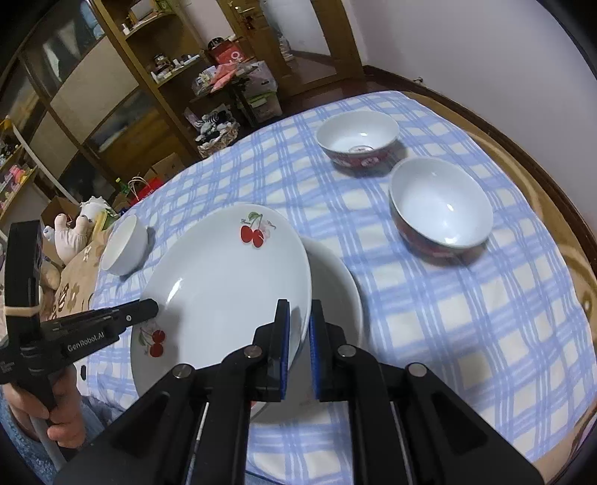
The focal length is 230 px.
The distance from the camera to the spot at pixel 381,88 is 1405 mm.
The distance from the camera to the spot at pixel 456,411 is 42 mm.
The distance from the camera to the spot at pixel 190,155 is 1318 mm.
The distance from the camera to the spot at pixel 413,82 is 1109 mm.
